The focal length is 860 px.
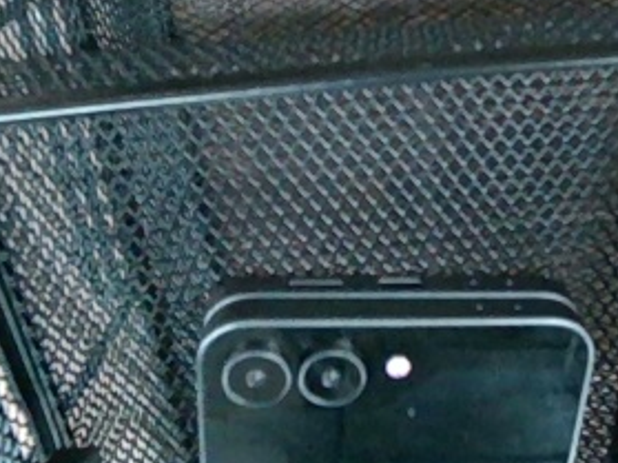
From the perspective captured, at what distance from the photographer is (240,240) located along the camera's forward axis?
0.979 ft

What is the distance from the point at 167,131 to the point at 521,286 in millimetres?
144

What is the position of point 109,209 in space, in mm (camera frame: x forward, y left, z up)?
(224, 49, 6)

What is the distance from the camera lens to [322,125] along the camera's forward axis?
0.28 metres

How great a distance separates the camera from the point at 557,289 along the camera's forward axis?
0.16m

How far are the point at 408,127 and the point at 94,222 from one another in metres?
0.11

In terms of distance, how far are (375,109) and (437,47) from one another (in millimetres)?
151

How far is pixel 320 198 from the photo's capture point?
291mm

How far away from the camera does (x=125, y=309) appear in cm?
23.3

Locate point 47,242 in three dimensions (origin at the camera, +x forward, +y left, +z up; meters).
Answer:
(0.188, 0.054, -0.002)

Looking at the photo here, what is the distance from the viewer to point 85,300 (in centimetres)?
20.8

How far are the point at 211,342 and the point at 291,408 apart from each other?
0.02 meters

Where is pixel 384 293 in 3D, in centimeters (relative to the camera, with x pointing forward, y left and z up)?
(15.6, -1.4, -1.1)

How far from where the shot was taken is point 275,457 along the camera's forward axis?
16.8 cm

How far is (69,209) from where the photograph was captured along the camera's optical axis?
20.0 cm

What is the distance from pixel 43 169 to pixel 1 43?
0.090 ft

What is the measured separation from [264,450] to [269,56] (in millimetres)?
78

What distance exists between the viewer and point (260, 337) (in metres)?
0.15
